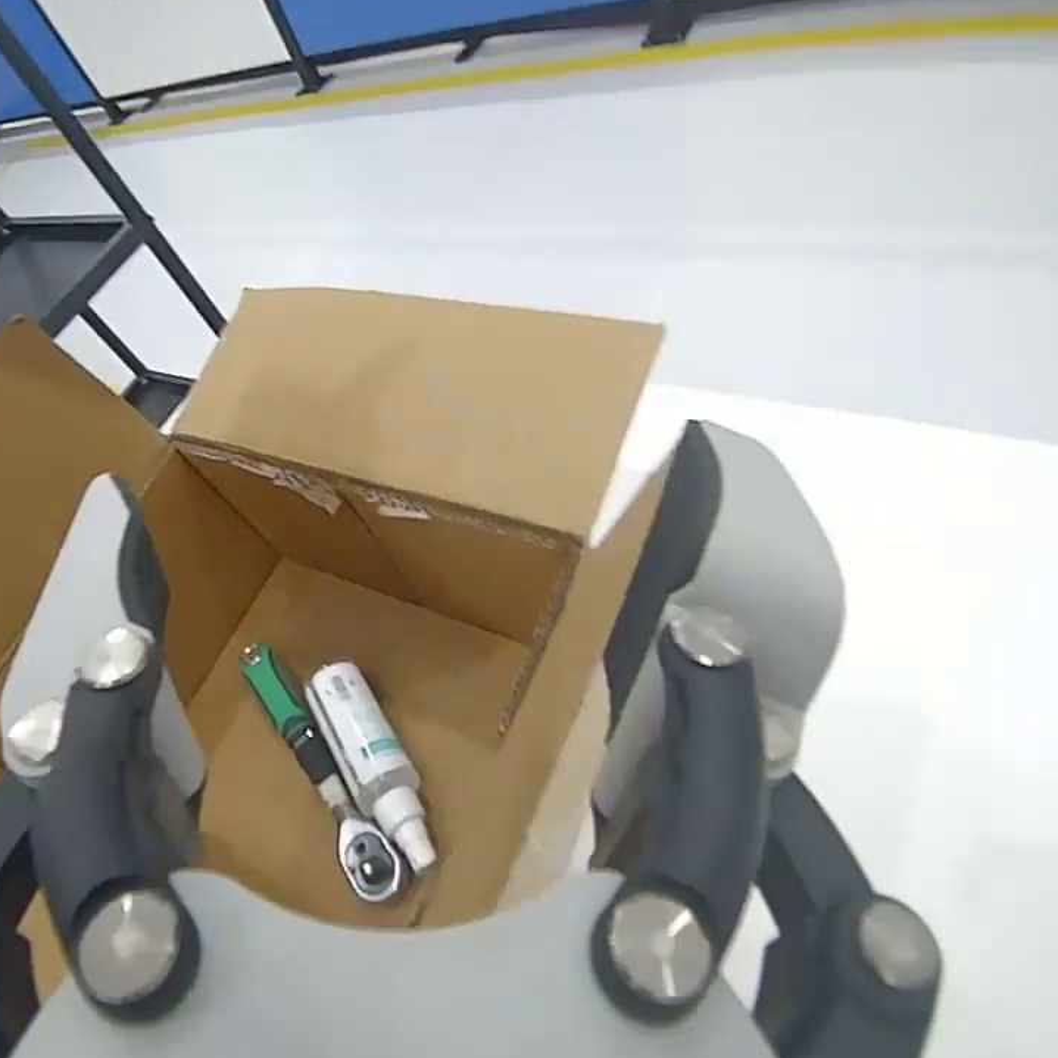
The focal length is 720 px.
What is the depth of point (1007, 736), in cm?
34.2
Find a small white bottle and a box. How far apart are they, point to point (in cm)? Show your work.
Small white bottle: at (381, 779), depth ~ 39.6 cm
Box: at (381, 481), depth ~ 37.8 cm
Difference across the image ~ 16.5 cm
Depth difference = 39.6 - 37.8 = 1.8 cm
Total distance = sqrt(difference across the image**2 + depth difference**2) = sqrt(16.5**2 + 1.8**2) = 16.6 cm
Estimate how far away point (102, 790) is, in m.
0.070
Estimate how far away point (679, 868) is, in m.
0.064
